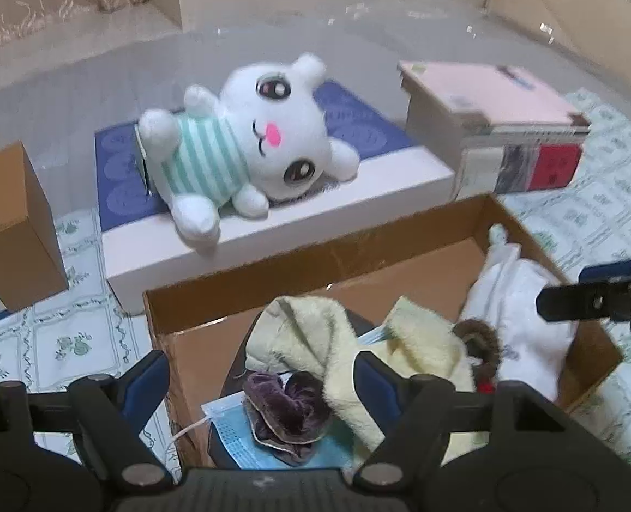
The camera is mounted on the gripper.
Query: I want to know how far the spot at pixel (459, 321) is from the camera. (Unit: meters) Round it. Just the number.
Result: 0.31
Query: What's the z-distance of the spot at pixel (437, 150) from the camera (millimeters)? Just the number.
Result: 481
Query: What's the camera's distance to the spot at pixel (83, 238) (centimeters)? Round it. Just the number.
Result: 40
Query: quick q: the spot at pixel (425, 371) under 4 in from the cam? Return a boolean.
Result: False
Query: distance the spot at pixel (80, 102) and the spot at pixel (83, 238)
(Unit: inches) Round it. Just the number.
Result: 16
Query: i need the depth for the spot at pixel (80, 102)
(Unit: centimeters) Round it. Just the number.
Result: 63
